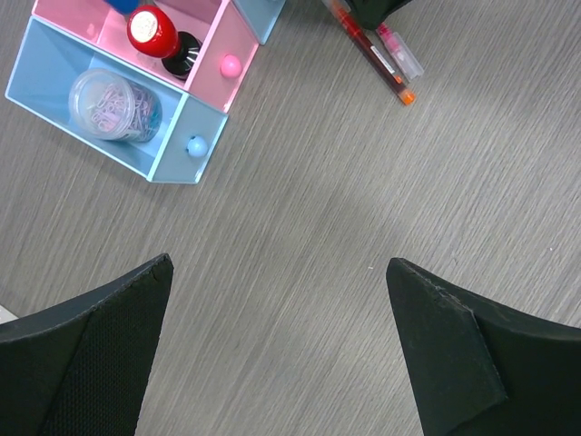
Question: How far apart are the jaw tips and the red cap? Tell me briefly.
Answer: 0.223 m from the fingertips.

